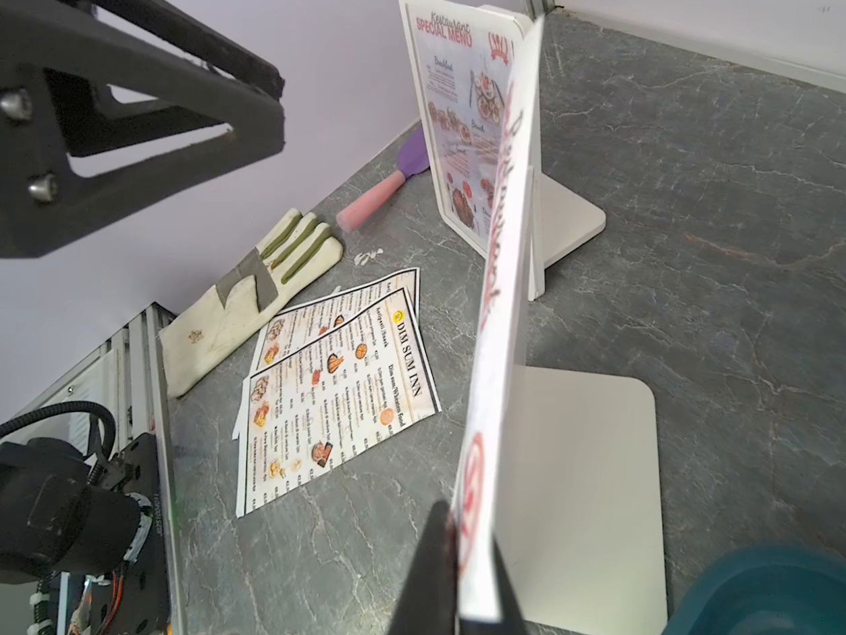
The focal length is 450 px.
Only counting the approach direction, the teal tray located at 782,619 is forward of the fingertip plane by 0.075 meters.
To line the gripper up with the teal tray located at 782,619, it should move 0.172 meters to the right and 0.170 meters down.
